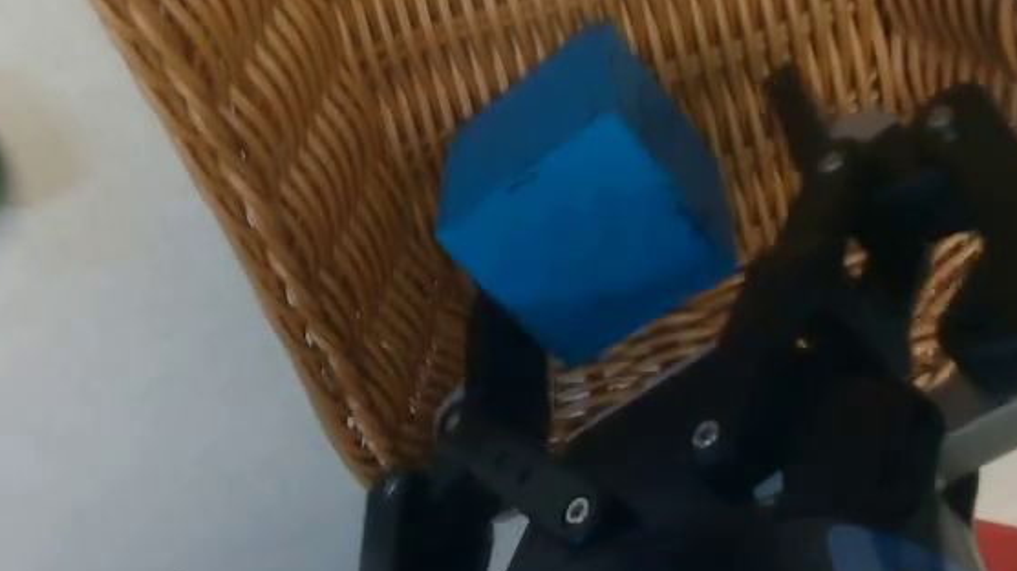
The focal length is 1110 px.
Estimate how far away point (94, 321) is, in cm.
34.9
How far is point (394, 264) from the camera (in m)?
0.30
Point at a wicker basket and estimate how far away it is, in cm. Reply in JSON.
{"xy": [313, 50], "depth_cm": 26.4}
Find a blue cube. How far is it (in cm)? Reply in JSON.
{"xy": [586, 211], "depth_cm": 23.9}
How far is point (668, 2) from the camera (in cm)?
26.6
